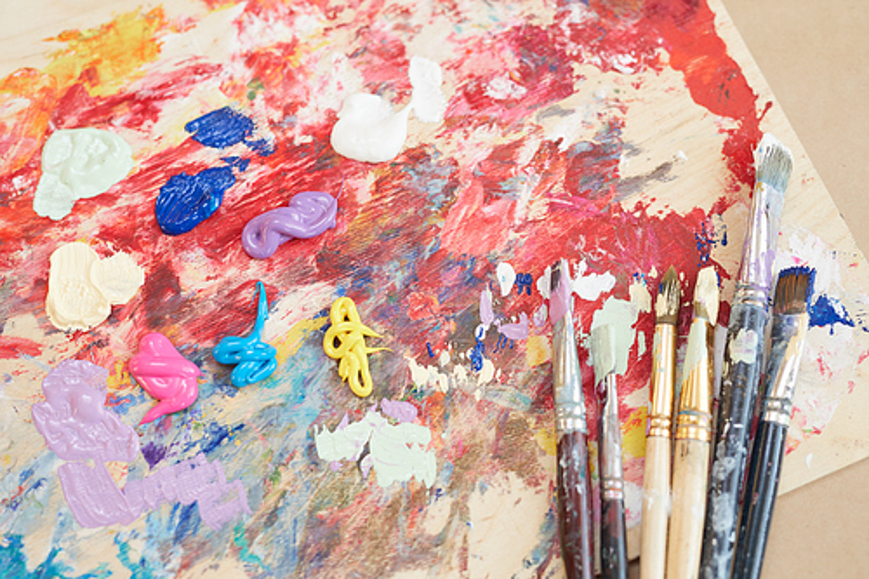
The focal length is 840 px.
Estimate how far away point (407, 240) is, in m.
0.40
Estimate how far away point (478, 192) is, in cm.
41.4
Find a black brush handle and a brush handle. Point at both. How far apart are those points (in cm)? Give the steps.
Black brush handle: pixel (576, 506), depth ≈ 33.6 cm
Brush handle: pixel (656, 508), depth ≈ 33.0 cm
Offset across the image ≈ 3.0 cm
Depth offset = 33.6 - 33.0 = 0.6 cm
Distance = √(offset across the image² + depth offset²) = √(3.0² + 0.6²) = 3.1 cm
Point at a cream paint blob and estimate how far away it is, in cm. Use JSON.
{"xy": [383, 449], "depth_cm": 36.2}
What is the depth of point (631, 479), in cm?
35.6
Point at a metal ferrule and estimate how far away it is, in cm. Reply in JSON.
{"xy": [610, 440], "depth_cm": 34.7}
